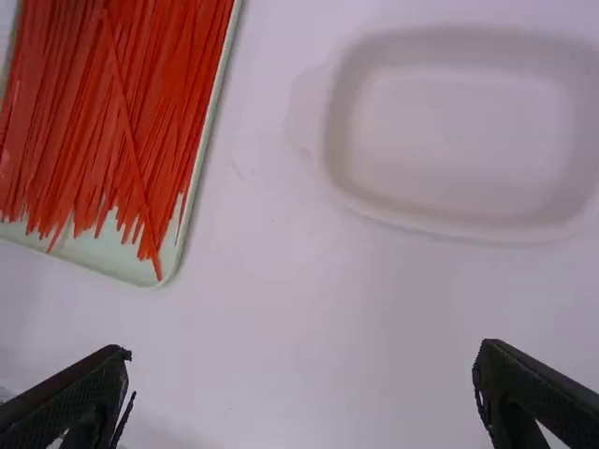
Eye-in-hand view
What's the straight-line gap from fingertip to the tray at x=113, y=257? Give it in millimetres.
The gap is 321 mm.

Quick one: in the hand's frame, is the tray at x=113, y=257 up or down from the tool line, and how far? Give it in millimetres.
Move the gripper 109 mm down.

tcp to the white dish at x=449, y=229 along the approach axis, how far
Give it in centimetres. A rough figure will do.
Roughly 15 cm ahead of the tips.

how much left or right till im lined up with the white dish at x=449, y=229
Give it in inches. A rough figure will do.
Estimate: 4 in right.

